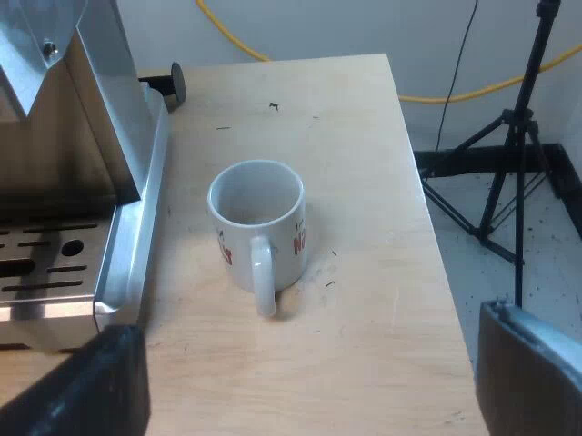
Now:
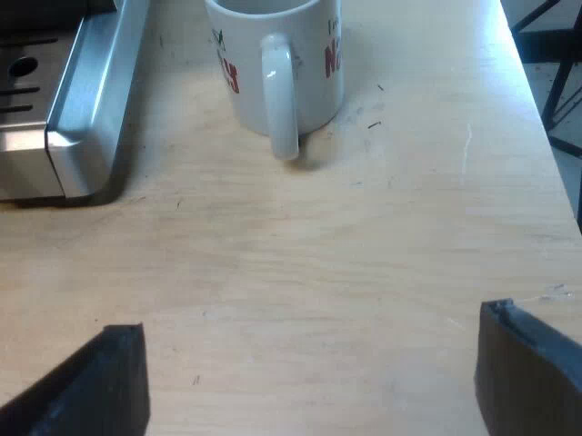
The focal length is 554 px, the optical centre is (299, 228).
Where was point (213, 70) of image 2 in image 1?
[209, 237]
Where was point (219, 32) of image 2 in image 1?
[221, 230]
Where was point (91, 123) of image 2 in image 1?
[125, 294]
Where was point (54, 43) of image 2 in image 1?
[95, 228]
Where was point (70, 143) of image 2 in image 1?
[111, 310]
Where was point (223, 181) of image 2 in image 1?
[218, 329]
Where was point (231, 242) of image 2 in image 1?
[225, 380]
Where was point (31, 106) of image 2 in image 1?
[81, 281]
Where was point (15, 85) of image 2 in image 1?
[68, 264]
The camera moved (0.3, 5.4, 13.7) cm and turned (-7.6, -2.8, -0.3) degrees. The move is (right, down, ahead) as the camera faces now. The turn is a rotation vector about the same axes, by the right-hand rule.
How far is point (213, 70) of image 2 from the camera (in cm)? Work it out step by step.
Match in image 1: (209, 237)
Lens distortion: small
With the camera's turn undone = (209, 237) rotated by (7.6, 2.8, 0.3) degrees = (236, 163)
Disparity in y = 163 - 70 = 93 px
Pixels from centre = 163 - 228 = -65 px
Depth = (focal length * move down - pixels from centre * move ahead) / disparity = (554 * 5.4 - (-65) * 13.7) / 93 = (2991.6 - (-890.5)) / 93 = 3882.1 / 93 = 41.7 cm
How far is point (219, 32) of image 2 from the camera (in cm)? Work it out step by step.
Match in image 1: (221, 230)
Lens distortion: small
With the camera's turn undone = (221, 230) rotated by (7.6, 2.8, 0.3) degrees = (248, 156)
Disparity in y = 156 - 32 = 124 px
Pixels from centre = 156 - 228 = -72 px
Depth = (focal length * move down - pixels from centre * move ahead) / disparity = (554 * 5.4 - (-72) * 13.7) / 124 = (2991.6 - (-986.4)) / 124 = 3978 / 124 = 32.1 cm
